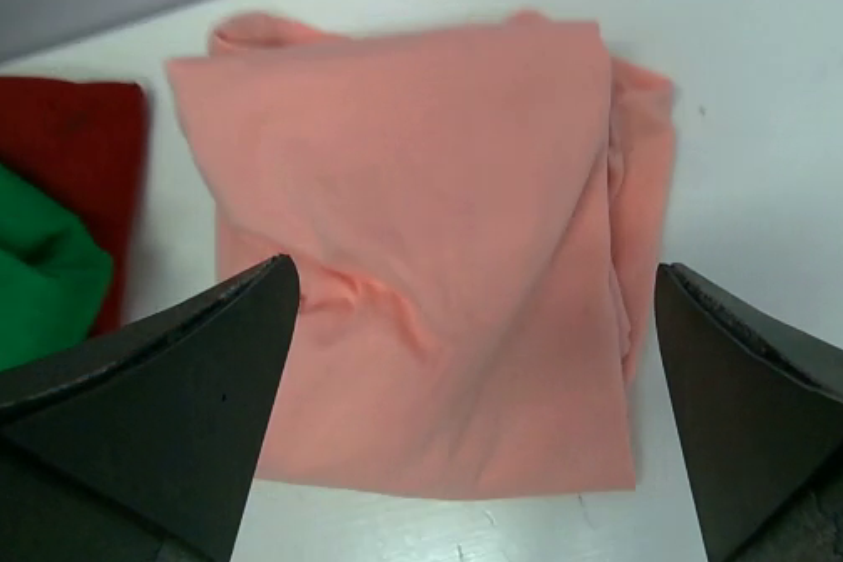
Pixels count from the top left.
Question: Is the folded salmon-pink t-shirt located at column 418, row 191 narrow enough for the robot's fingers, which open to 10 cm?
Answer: No

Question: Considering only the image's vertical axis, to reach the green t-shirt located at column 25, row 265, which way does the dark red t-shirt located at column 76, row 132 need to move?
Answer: Down

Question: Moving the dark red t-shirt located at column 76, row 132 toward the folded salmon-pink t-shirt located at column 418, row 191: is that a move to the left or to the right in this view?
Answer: Right

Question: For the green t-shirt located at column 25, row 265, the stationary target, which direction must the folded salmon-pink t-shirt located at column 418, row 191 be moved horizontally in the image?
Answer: Left

